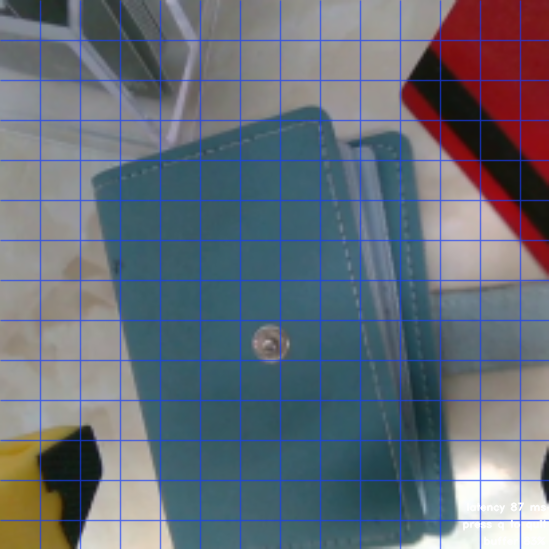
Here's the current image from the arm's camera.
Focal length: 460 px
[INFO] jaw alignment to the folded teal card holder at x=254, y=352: 16 mm to the left and 8 mm up
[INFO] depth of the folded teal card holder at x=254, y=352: 112 mm
